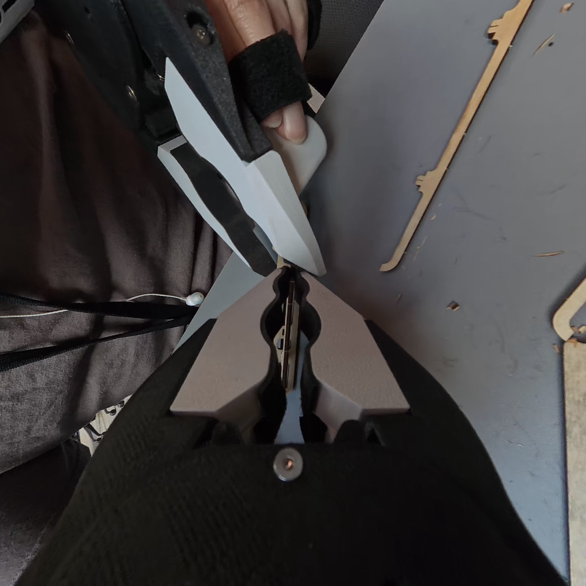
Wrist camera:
<question>What's the camera depth reading for pixel column 79, row 281 in centimetres? Round it. Tell me briefly.</question>
<answer>About 19 centimetres.</answer>
<question>How far is it from pixel column 140, row 187 over to pixel column 298, row 395 in centimetres? Round it. Tell me briefly.</question>
<answer>Around 21 centimetres.</answer>
<question>If you measured straight from pixel column 474, row 422 to pixel column 166, row 119 with a ruler, what would you get in centimetres? Round it. Tell me briefly.</question>
<answer>Around 20 centimetres.</answer>
<question>So which is further, pixel column 191, row 302 or pixel column 166, row 119? Tell me briefly.</question>
<answer>The more distant is pixel column 191, row 302.</answer>
<question>the depth at pixel column 140, row 187 in centimetres? Round it. Tell me briefly.</question>
<answer>That's 20 centimetres.</answer>
<question>Between pixel column 465, row 75 and pixel column 298, row 395, what's closest to the camera? Tell me briefly.</question>
<answer>Pixel column 465, row 75 is in front.</answer>
<question>how far away is pixel column 474, row 422 from the camera in this shot
In centimetres, please. Round it. Tell me briefly.</question>
<answer>Close to 10 centimetres.</answer>
<question>How far is pixel column 191, row 302 from pixel column 79, row 281 in centimetres? Round it. Tell me briefly.</question>
<answer>It's about 9 centimetres.</answer>
